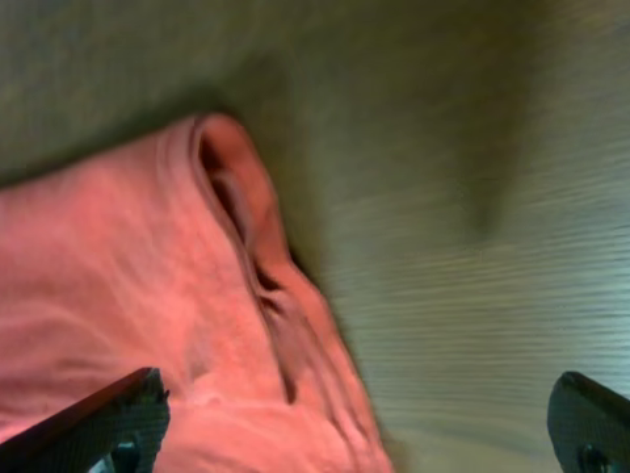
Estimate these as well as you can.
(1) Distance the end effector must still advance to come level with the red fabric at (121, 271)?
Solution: ~8.7 centimetres
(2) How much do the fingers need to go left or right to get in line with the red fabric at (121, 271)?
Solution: 10.3 centimetres left
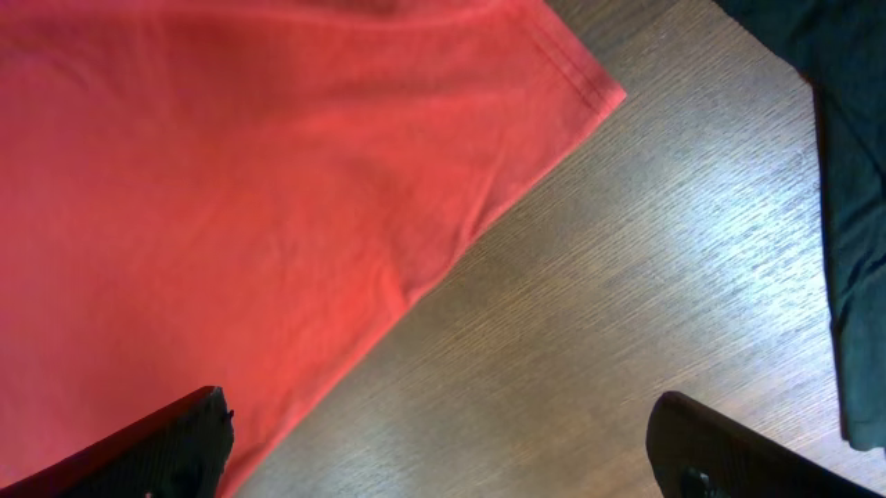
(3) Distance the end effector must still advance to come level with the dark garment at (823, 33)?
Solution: ~15.5 centimetres
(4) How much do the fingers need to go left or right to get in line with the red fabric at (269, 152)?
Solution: 9.3 centimetres left
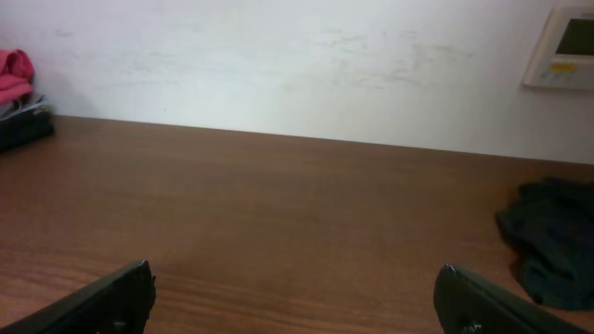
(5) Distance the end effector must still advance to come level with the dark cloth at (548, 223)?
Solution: ~22.8 centimetres
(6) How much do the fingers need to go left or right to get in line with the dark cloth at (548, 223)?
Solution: 30.3 centimetres right
